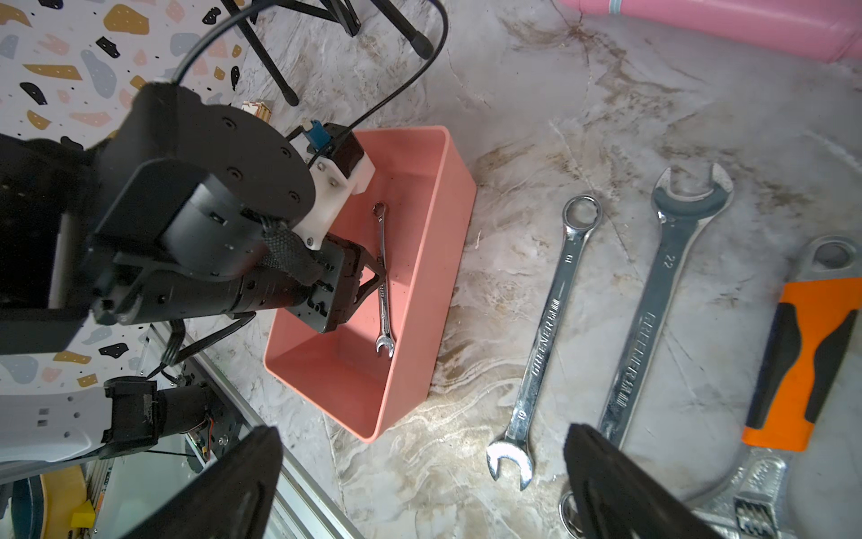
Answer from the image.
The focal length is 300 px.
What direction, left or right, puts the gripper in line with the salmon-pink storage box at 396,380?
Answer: I'm going with left.
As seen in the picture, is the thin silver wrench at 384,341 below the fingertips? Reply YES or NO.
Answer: NO.
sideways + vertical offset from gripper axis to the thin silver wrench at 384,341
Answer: Aligning the claw with the thin silver wrench at 384,341 in the gripper's frame takes 4.5 cm to the left and 12.3 cm down.
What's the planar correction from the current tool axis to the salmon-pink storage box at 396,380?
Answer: Shift 2.3 cm to the left and 8.6 cm down.
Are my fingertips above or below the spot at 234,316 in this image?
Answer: The fingertips appear below the spot at 234,316 in the image.
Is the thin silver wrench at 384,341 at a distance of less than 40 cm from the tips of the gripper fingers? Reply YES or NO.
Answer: YES
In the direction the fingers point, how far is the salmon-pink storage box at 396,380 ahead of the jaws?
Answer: The salmon-pink storage box at 396,380 is 10.7 cm ahead.
